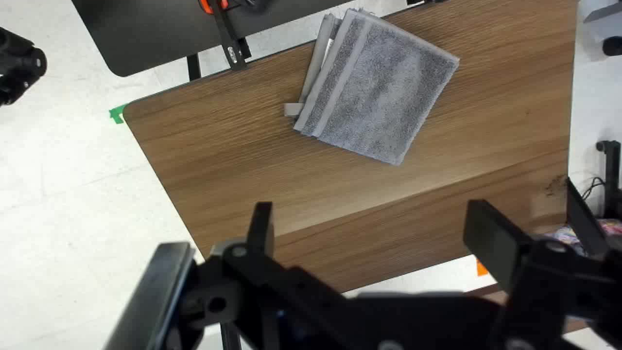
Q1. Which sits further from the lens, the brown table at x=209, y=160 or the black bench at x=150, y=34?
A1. The brown table sits farther back.

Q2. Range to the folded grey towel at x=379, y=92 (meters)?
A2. 0.491 m, roughly.

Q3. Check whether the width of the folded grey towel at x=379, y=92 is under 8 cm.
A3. nope

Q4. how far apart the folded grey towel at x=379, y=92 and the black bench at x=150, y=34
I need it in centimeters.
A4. Roughly 30.8 cm in a straight line.

